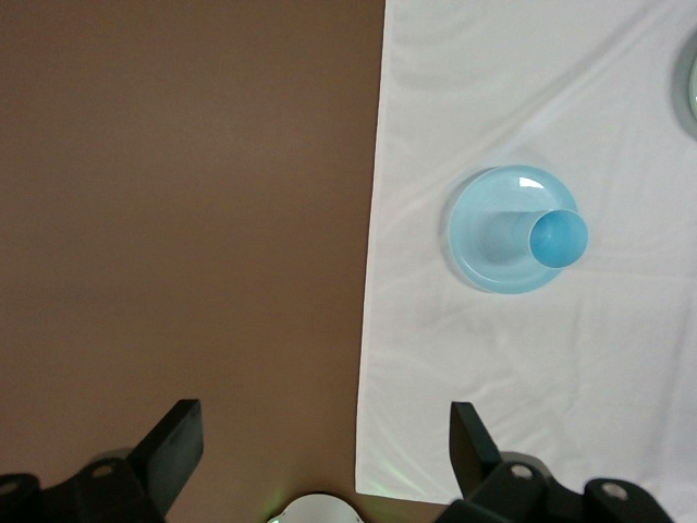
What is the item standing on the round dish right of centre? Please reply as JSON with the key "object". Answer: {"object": "cup"}
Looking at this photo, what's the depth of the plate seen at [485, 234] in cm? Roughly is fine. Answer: about 61 cm
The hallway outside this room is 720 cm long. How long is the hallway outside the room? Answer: The hallway is 720 cm long.
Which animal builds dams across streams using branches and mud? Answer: Beavers build dams across streams using branches and mud.
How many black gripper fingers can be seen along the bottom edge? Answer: Two
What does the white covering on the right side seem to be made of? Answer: Fabric
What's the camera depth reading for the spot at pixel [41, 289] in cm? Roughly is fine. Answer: about 66 cm
